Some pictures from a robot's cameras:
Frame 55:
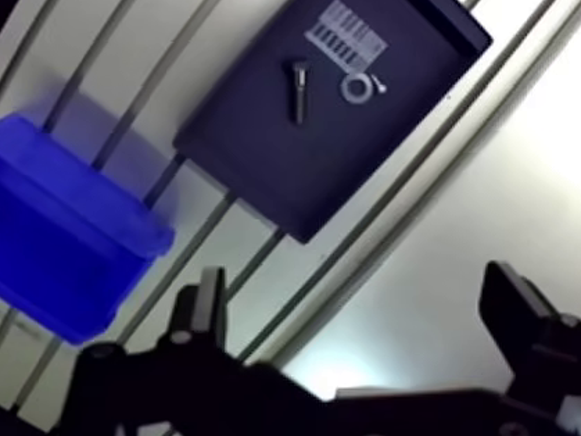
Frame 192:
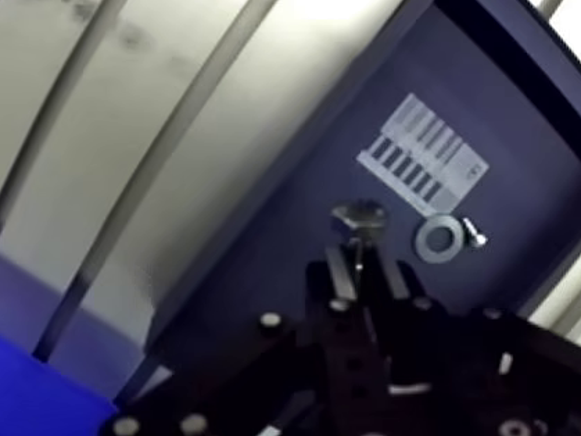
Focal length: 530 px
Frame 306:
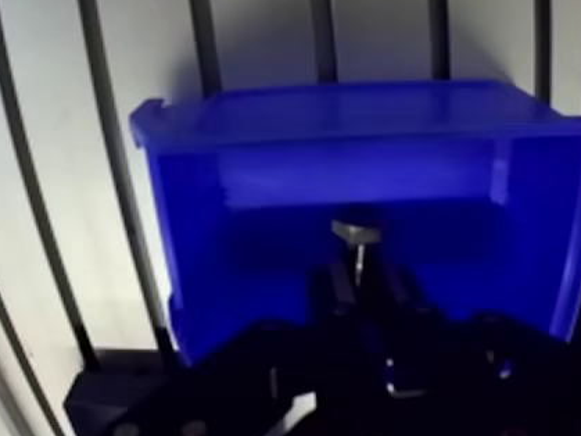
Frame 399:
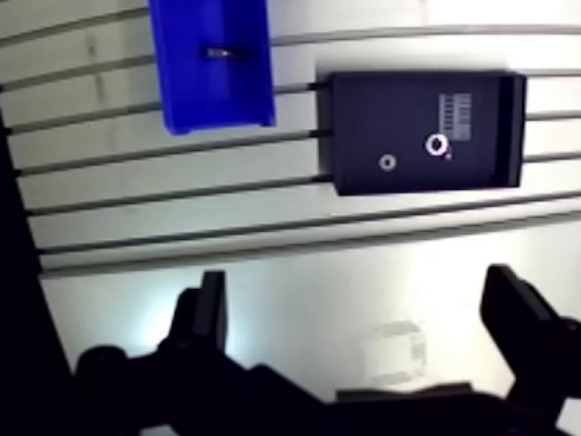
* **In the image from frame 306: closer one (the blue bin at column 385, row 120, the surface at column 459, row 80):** the blue bin at column 385, row 120
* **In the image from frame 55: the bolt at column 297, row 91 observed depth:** 14 inches
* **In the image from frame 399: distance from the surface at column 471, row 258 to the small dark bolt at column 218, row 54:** 15 inches
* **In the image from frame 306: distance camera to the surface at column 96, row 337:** 11 inches
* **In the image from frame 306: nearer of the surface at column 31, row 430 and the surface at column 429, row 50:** the surface at column 429, row 50
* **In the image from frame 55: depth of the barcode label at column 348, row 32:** 14 inches
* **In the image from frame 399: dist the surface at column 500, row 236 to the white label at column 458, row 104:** 7 inches
